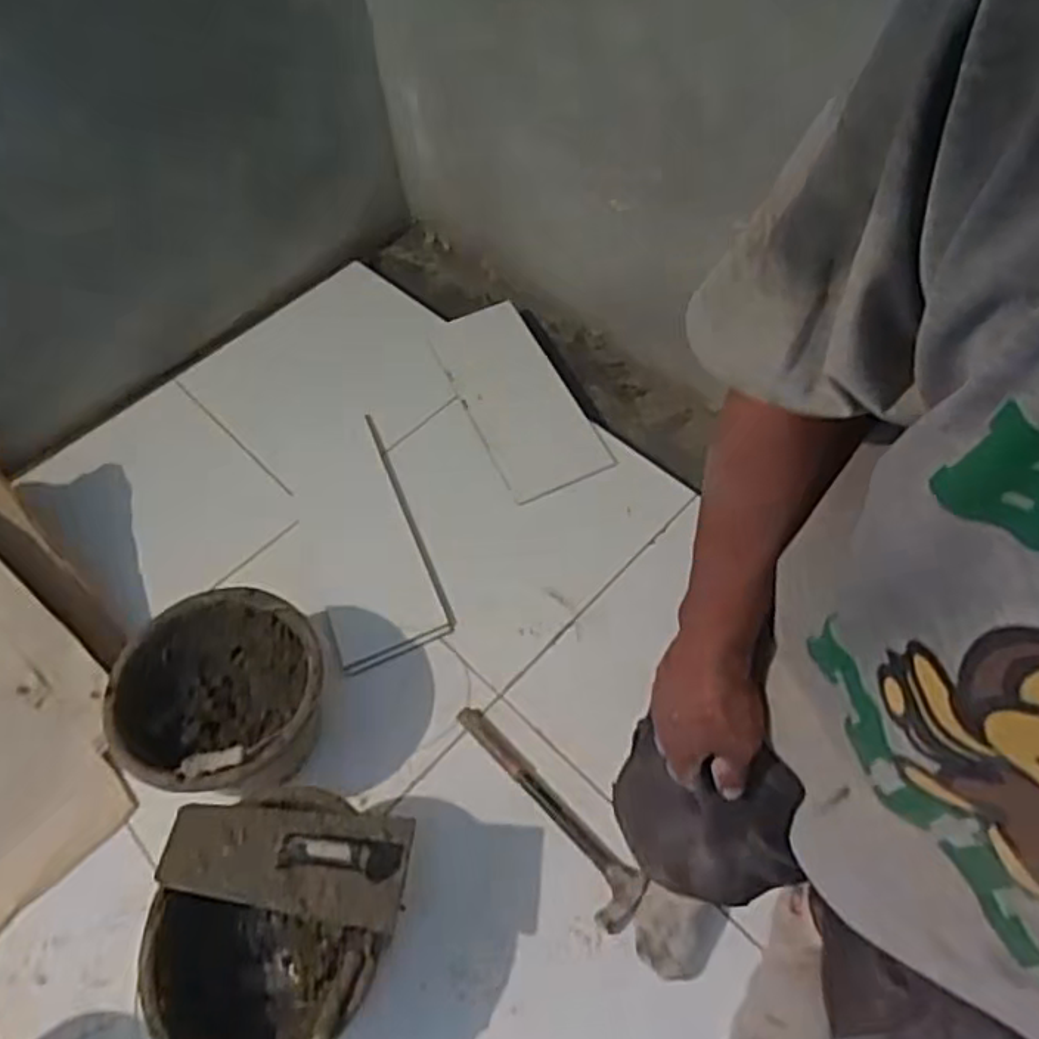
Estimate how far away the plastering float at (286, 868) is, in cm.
96.2
